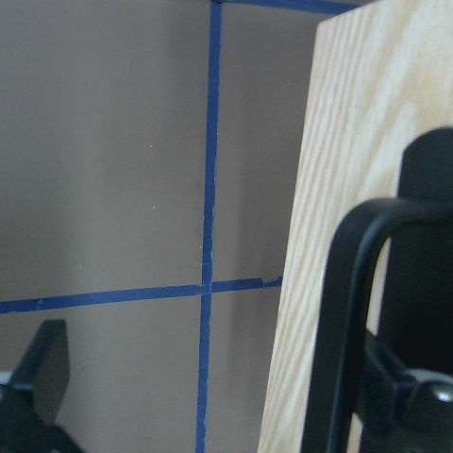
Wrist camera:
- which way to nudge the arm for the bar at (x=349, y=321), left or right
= right
